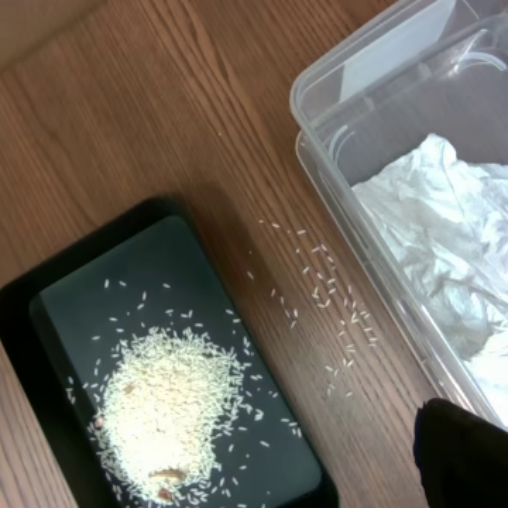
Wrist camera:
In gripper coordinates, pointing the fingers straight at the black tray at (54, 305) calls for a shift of 13cm to the left and 15cm down.
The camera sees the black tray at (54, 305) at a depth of 41cm.
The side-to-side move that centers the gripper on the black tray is 13cm to the left.
